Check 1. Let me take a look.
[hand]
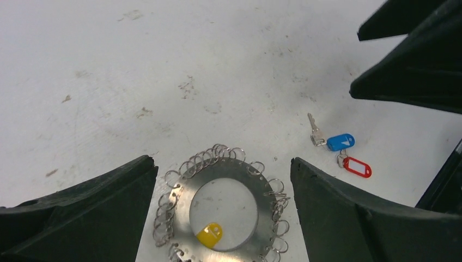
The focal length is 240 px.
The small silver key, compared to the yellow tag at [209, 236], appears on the right side in the image.
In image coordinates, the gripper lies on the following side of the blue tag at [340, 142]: left.
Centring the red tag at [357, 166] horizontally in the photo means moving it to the left.
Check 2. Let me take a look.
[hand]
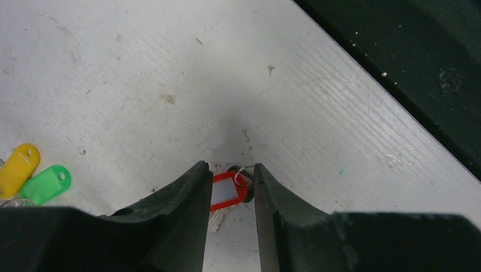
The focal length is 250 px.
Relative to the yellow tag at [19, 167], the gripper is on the right.
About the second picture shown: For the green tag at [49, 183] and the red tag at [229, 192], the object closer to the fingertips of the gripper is the red tag.
